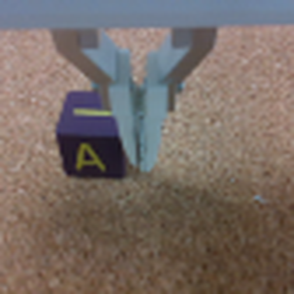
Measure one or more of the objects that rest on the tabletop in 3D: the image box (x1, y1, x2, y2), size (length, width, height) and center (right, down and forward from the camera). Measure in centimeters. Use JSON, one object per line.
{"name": "purple letter block", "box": [56, 91, 126, 178], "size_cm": [3.5, 3.4, 3.5], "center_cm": [-2.8, -0.6, 20.9]}

